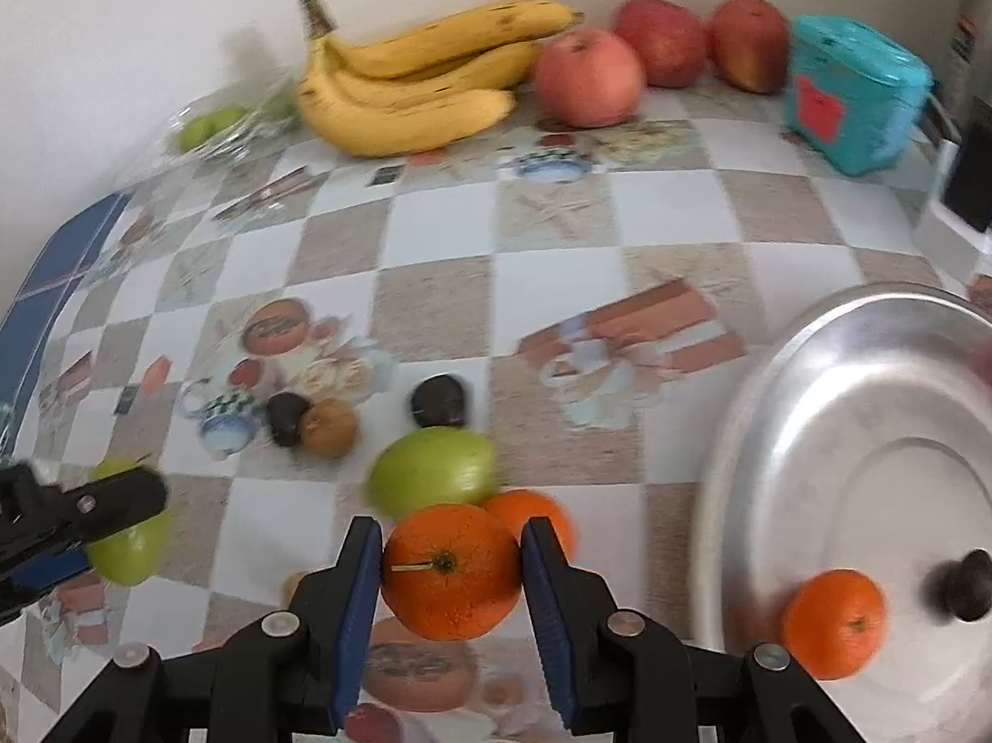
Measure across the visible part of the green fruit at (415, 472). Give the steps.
Physical span ≈ 5.0 cm
Edge pixels: (368, 482), (495, 456)
Apparent span = √((495 - 368)² + (482 - 456)²) = 130 px
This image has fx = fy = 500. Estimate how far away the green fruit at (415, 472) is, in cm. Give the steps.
Distance from the camera = focal length · physical span / apparent span = 500 · 5.0 / 130 = 19.2 cm
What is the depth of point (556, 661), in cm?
7.7
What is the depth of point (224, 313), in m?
0.306
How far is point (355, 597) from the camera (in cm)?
8.7
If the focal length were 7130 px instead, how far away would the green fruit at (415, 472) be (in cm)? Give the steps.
Distance from the camera = focal length · physical span / apparent span = 7130 · 5.0 / 130 = 274.2 cm
